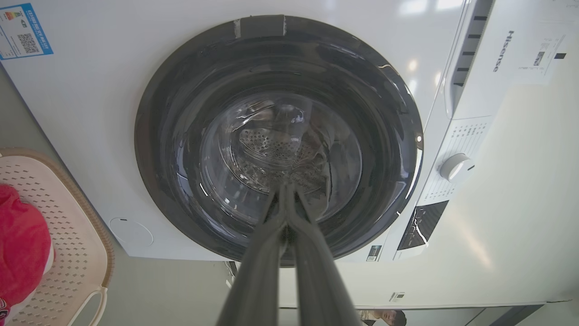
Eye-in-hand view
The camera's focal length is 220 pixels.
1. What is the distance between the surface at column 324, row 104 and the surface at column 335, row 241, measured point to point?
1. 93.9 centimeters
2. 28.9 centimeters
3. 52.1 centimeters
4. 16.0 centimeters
2
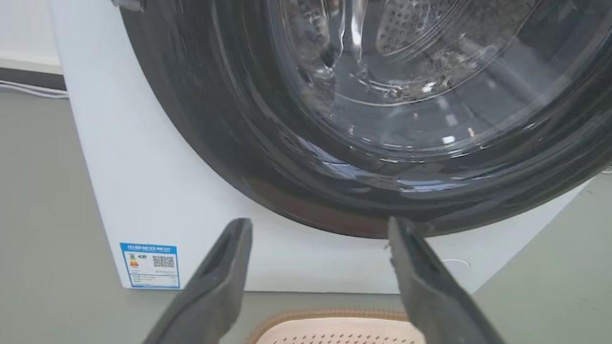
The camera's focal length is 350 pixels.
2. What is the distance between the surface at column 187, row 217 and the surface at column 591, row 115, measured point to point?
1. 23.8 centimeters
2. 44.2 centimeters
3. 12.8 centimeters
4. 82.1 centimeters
2
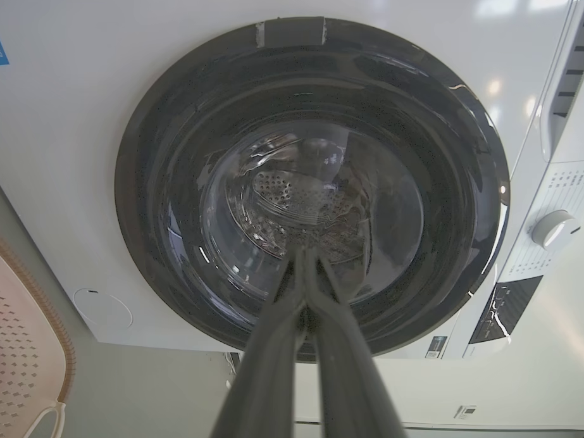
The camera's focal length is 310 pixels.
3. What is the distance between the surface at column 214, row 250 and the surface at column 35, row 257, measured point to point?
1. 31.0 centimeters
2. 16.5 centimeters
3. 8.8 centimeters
1
